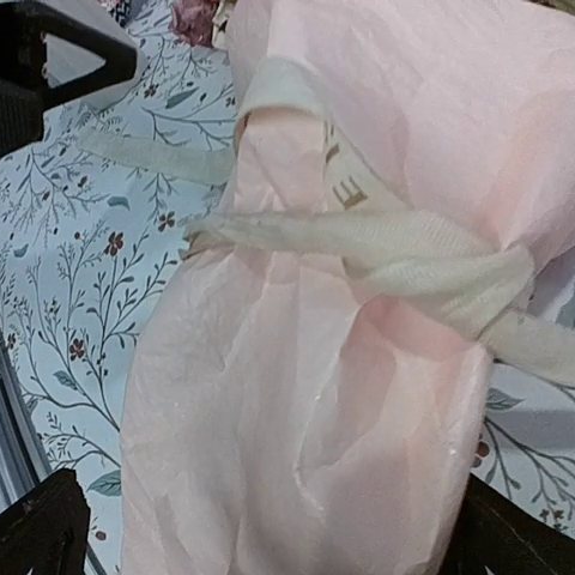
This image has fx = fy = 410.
In the wrist camera image, the vertical offset of the pink wrapping paper at pixel <322, 484> from the gripper's pointing line is 0.8cm up.
The distance from the camera to the pink wrapping paper at pixel <322, 484> is 8.7cm.
Compared with the fingertips, the pink wrapping paper at pixel <322, 484> sits off to the side by 1.5cm right.
